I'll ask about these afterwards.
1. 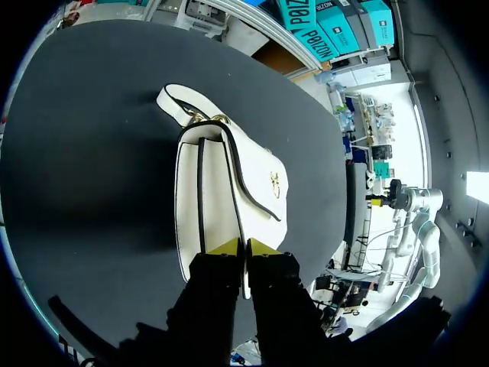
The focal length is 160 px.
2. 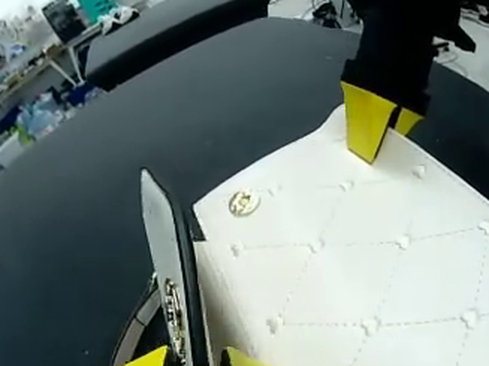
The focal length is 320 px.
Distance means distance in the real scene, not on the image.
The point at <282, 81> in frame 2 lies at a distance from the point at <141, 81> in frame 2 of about 32 cm.
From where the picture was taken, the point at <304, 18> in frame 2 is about 204 cm away.
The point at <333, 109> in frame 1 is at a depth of 336 cm.
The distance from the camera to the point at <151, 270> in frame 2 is 22 cm.
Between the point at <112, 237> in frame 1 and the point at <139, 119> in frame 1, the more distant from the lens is the point at <139, 119> in frame 1.
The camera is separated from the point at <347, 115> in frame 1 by 312 cm.
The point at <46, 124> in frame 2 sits 314 cm from the camera.
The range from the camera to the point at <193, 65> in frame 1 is 21 cm.
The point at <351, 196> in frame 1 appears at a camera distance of 106 cm.
